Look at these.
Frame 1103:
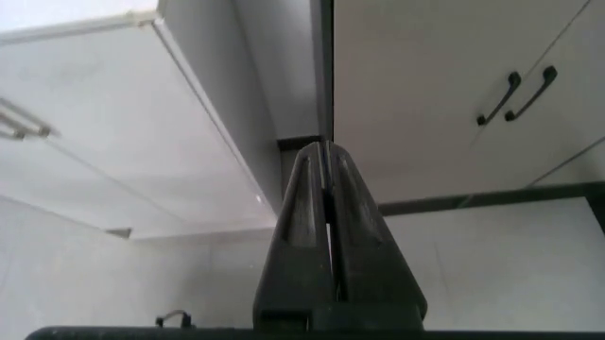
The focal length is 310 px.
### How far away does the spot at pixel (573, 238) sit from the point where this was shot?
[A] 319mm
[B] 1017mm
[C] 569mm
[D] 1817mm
[B]

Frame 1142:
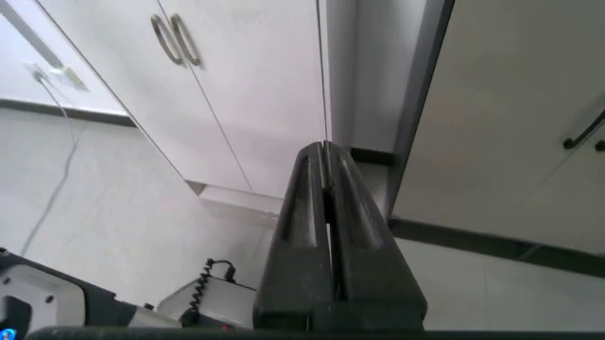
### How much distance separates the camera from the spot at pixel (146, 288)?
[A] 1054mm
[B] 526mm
[A]

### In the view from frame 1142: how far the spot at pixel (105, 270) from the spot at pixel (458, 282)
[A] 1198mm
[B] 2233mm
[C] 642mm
[A]

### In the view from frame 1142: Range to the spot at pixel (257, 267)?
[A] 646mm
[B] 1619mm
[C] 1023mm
[C]

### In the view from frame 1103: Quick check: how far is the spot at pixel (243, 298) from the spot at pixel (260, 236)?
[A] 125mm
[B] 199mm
[B]

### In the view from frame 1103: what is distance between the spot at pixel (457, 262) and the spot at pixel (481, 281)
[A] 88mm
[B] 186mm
[A]

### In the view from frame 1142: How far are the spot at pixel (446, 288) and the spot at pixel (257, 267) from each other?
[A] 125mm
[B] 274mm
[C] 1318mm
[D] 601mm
[D]

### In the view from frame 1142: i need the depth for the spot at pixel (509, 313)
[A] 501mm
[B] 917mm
[B]

